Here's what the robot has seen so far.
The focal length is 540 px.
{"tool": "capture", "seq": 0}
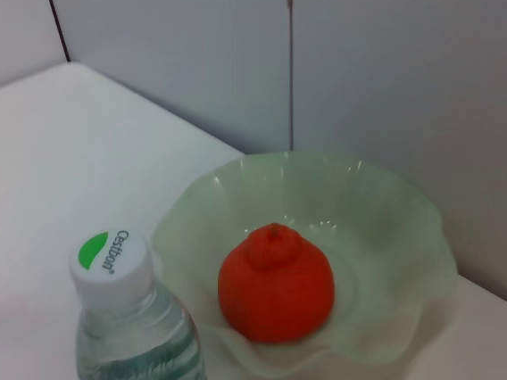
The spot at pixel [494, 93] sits 14 in from the camera.
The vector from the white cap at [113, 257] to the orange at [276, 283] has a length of 6 in.
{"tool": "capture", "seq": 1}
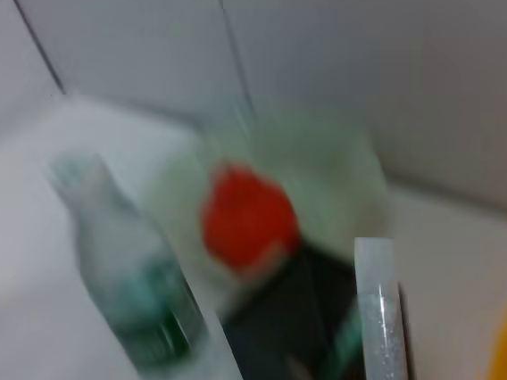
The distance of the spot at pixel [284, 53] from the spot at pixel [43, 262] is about 12 in.
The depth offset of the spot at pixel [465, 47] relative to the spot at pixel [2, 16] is -15 in.
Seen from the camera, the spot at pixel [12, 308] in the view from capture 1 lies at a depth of 19 in.
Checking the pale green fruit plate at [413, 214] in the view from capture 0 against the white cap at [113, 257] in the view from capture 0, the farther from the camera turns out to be the pale green fruit plate.
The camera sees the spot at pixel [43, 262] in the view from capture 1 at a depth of 21 in.
